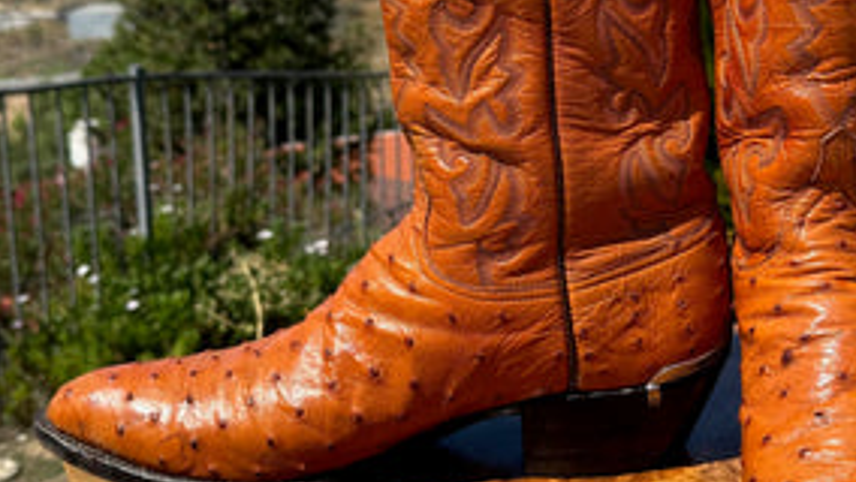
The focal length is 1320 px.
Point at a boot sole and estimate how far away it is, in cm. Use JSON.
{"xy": [420, 462], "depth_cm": 59.4}
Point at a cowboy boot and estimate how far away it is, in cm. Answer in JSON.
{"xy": [845, 209], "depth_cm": 52.4}
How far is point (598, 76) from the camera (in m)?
0.53
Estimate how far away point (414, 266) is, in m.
0.55
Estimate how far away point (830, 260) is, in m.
0.52
